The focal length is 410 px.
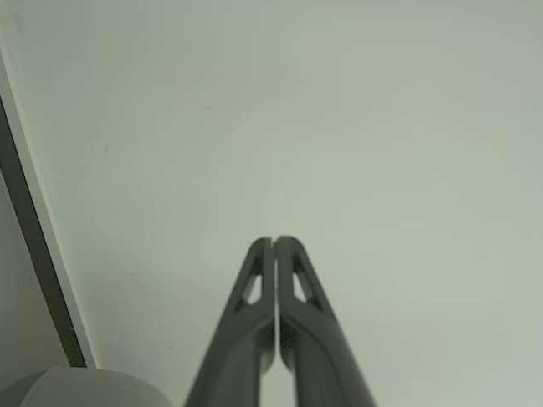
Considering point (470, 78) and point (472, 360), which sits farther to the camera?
point (472, 360)

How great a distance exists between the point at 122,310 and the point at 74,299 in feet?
0.326

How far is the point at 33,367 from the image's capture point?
80.4 cm

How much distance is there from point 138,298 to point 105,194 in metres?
0.243

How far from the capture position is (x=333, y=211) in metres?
0.737

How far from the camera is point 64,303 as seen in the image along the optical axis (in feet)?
2.778

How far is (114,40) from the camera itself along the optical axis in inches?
24.04

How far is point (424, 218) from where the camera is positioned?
739 millimetres

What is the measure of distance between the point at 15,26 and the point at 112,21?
5.88 inches

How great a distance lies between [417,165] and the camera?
27.27 inches

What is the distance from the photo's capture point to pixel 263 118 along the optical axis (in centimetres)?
66.1

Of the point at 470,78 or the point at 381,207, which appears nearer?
the point at 470,78

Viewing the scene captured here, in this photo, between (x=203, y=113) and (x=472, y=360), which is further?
(x=472, y=360)

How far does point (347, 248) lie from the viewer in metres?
0.772

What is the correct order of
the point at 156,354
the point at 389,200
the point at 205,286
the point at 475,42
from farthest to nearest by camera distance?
the point at 156,354
the point at 205,286
the point at 389,200
the point at 475,42

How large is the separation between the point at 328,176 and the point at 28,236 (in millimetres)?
576

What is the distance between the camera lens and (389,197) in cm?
72.2

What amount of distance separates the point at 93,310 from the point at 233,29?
0.638 meters

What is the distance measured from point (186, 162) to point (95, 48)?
22.0cm

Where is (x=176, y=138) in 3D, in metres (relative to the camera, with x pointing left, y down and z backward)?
(0.155, -0.108, -0.680)

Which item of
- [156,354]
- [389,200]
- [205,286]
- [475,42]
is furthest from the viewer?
[156,354]

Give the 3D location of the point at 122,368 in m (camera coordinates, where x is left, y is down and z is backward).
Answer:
(0.350, 0.392, -0.945)

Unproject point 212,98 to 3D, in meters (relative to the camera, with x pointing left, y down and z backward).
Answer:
(0.092, -0.165, -0.648)
